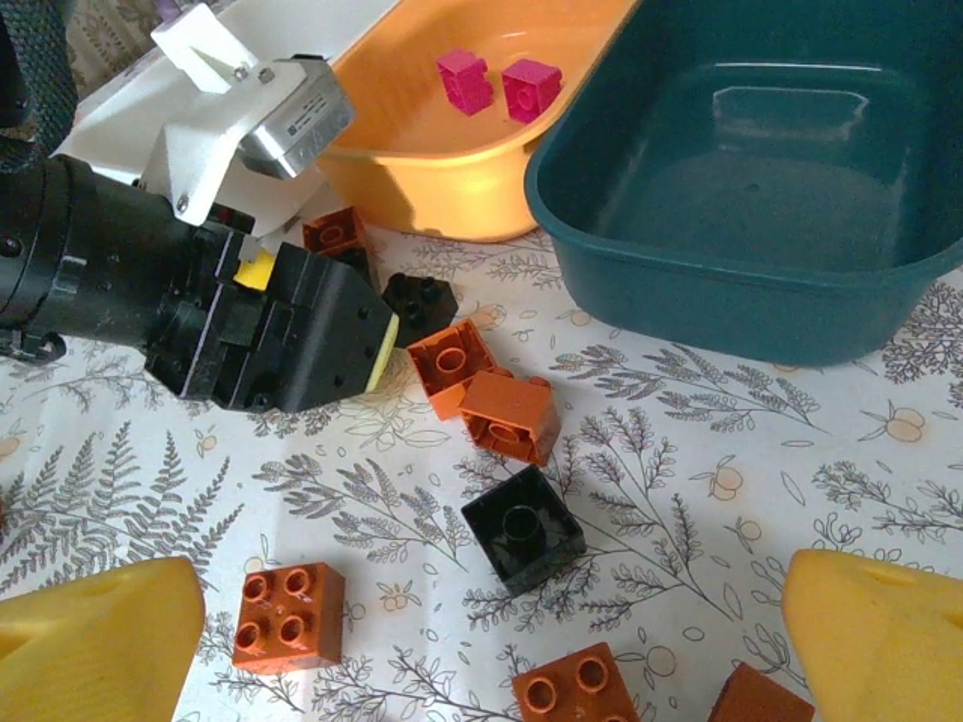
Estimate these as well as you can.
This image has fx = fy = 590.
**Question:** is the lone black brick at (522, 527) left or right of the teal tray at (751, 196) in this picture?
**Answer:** left

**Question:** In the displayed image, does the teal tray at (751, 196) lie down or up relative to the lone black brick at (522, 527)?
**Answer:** up

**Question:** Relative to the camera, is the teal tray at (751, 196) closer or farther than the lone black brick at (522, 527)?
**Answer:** farther

